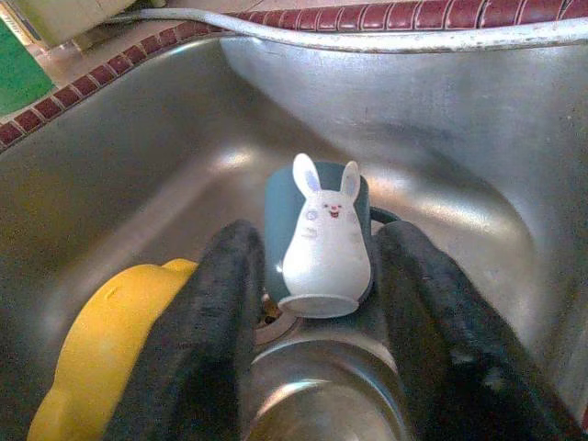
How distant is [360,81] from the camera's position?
10.52 inches

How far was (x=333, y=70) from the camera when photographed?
275 mm

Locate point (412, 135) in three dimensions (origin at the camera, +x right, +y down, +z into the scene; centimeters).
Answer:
(8.9, -5.8, 27.3)

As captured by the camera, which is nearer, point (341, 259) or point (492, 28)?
point (492, 28)

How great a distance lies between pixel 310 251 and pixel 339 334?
0.232 ft

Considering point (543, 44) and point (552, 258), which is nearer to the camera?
point (543, 44)

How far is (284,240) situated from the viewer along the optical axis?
0.246m

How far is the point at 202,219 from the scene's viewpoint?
1.297 ft

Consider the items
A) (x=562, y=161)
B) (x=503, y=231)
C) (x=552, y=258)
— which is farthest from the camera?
(x=503, y=231)

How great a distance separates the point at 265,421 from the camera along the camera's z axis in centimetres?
23.4

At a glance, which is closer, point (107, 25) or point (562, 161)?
point (562, 161)

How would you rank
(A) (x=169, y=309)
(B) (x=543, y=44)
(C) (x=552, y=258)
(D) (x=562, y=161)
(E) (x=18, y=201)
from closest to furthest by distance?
1. (A) (x=169, y=309)
2. (B) (x=543, y=44)
3. (D) (x=562, y=161)
4. (C) (x=552, y=258)
5. (E) (x=18, y=201)

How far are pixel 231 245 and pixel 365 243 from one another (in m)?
0.167

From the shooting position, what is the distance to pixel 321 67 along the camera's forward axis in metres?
0.282

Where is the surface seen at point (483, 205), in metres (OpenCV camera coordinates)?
(0.137, -0.006, 0.264)

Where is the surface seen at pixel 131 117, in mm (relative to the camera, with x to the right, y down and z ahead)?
(-159, -95, 363)

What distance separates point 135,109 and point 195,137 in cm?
6.7

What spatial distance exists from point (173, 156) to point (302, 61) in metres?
0.188

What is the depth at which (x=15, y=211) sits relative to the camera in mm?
313

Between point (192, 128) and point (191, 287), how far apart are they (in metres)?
0.359

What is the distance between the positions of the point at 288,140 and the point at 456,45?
0.672ft

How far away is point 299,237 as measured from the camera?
9.30 inches

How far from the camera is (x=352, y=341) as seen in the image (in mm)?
252
